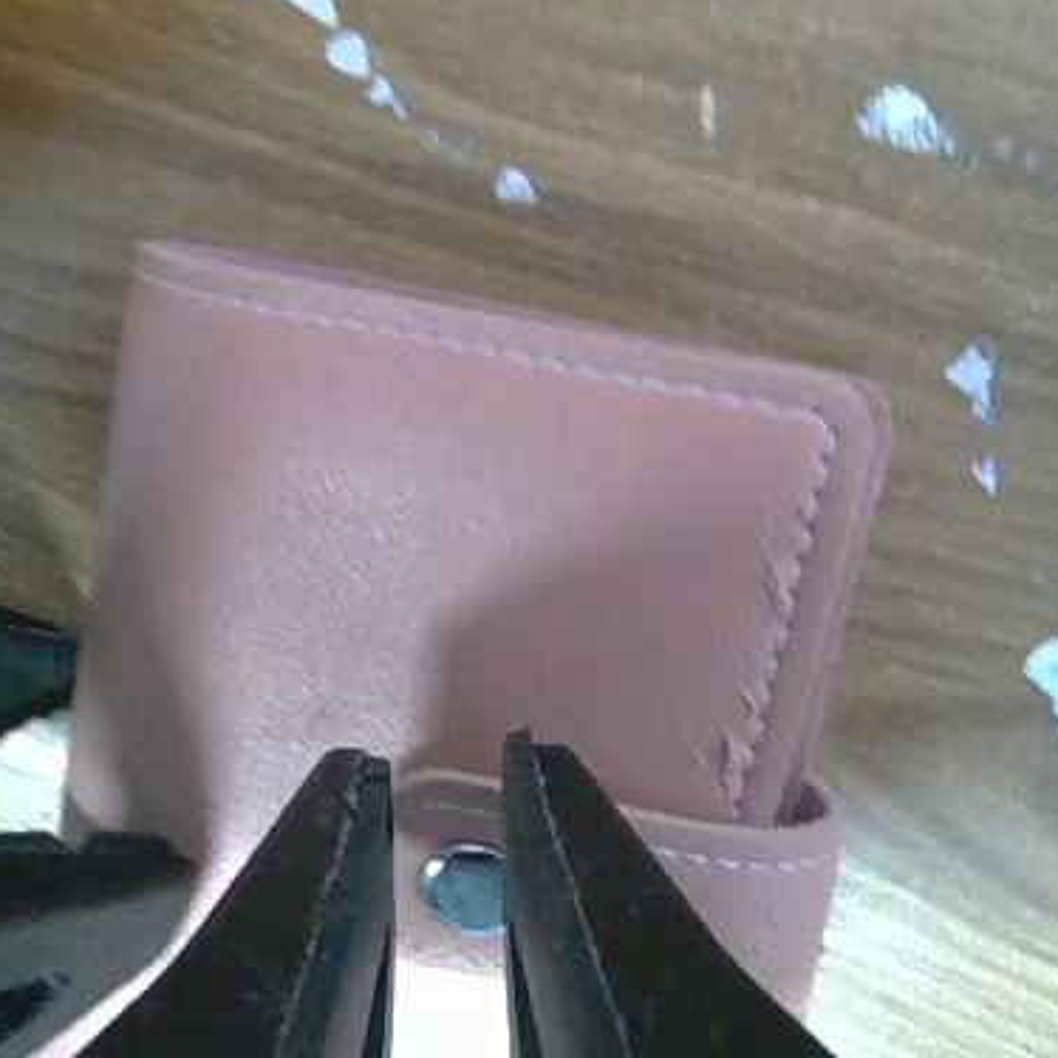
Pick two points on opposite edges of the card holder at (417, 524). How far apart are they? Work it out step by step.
True span ~ 7.3 cm
Opposite edges: (99, 572), (826, 684)
Apparent span = sqrt((826 - 99)**2 + (684 - 572)**2) = 736 px
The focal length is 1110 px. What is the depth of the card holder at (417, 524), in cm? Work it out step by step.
Distance = focal length * true span / apparent span = 1110 * 7.3 / 736 = 11.0 cm
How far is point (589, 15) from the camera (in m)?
0.113
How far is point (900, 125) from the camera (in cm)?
10.7
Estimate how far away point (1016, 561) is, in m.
0.109
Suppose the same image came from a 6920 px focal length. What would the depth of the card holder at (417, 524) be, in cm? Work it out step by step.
Distance = focal length * true span / apparent span = 6920 * 7.3 / 736 = 68.6 cm
